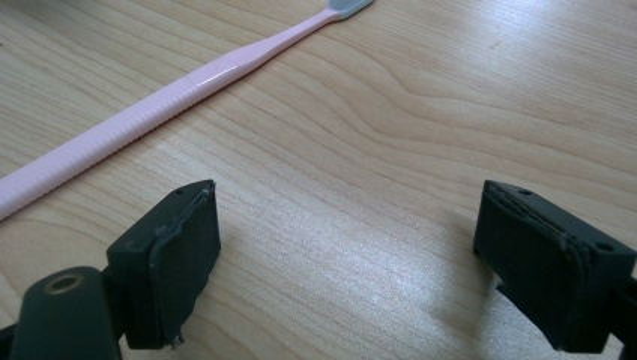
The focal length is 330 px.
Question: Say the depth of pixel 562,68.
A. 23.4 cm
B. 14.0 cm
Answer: B

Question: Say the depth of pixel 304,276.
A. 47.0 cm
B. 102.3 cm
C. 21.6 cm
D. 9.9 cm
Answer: D

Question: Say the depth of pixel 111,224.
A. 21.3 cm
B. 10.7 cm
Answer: B

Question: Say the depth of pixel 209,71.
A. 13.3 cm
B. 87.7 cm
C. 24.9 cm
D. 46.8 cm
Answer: A

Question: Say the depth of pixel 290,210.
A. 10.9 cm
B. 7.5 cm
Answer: A

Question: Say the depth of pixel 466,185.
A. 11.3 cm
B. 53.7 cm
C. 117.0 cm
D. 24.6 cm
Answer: A

